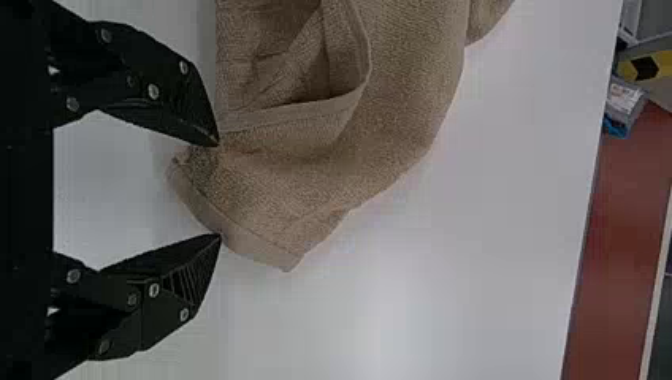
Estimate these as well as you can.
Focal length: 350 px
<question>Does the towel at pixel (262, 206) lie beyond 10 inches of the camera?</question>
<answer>No.</answer>
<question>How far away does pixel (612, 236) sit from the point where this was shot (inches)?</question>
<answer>Around 75.7 inches.</answer>
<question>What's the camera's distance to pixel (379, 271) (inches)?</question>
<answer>Around 11.0 inches.</answer>
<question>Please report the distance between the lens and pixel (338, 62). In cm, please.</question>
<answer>Around 20.1 centimetres.</answer>
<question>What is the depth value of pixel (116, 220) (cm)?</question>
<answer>Around 19.8 centimetres.</answer>
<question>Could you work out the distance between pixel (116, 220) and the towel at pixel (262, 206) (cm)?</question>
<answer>Around 8.5 centimetres.</answer>
